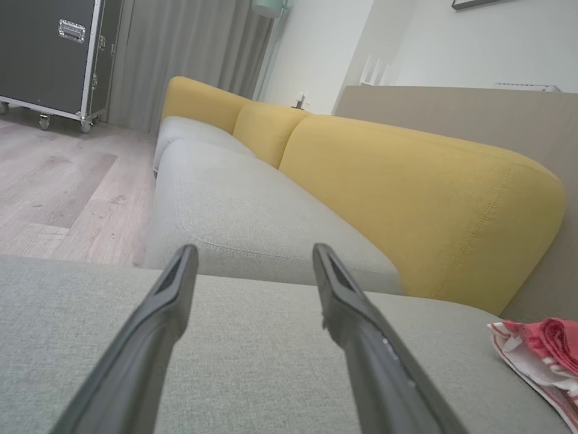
Q: Compare the depth of the garment located at x=566, y=362 and the wheeled black case located at x=29, y=54. Which is farther?
A: wheeled black case
Q: Work out how far the surface at x=369, y=31 is from the camera's viewpoint. Answer in centimetres. Number only.
A: 176.8
Q: Depth to the yellow backrest located at x=409, y=193, please. Answer in centimetres. Number only.
A: 83.7
Q: Find the distance between the surface at x=386, y=239 and the camera. Answer in centimetres. Number only.
A: 86.0
Q: For the surface at x=255, y=52 and the surface at x=123, y=153, which is farther from the camera?
A: surface at x=255, y=52
Q: Who's closer to the camera, the surface at x=256, y=316 or the surface at x=144, y=231?
A: surface at x=256, y=316
Q: How far into the scene is the surface at x=58, y=223, counting from the camera? Answer in centimetres. Number only.
A: 94.2
